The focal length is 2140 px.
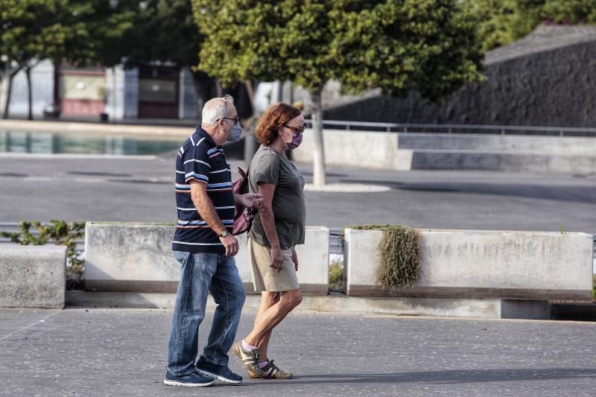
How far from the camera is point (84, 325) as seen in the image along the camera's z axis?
1781 centimetres

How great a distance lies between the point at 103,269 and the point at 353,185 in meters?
26.9

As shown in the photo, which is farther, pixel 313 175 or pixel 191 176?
pixel 313 175

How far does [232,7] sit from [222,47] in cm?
173

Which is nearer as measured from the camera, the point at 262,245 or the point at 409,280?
the point at 262,245

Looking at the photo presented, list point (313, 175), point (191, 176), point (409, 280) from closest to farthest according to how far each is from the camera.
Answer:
1. point (191, 176)
2. point (409, 280)
3. point (313, 175)

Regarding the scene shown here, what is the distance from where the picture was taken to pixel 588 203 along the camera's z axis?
139ft

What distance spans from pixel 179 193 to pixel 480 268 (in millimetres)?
7031

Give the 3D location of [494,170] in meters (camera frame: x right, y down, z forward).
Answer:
(5.57, -0.78, 60.81)

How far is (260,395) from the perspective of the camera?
13320 millimetres

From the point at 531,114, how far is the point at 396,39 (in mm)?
30196

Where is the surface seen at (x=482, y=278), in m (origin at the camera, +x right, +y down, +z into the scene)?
(1.71, 0.74, 19.87)

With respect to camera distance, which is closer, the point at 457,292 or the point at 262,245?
the point at 262,245

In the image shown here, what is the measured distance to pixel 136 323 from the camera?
18.1m

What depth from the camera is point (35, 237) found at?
22047mm

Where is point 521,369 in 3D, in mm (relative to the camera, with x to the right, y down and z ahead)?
(1587, 1213, 15234)

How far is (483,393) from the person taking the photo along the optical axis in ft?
44.7

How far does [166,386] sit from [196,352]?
0.29 m

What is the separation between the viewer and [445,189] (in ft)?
153

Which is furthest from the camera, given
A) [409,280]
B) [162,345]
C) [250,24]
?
[250,24]

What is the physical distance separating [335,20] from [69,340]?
26.7 meters

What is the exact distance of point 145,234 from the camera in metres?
19.7

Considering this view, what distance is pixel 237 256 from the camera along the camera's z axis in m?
19.7
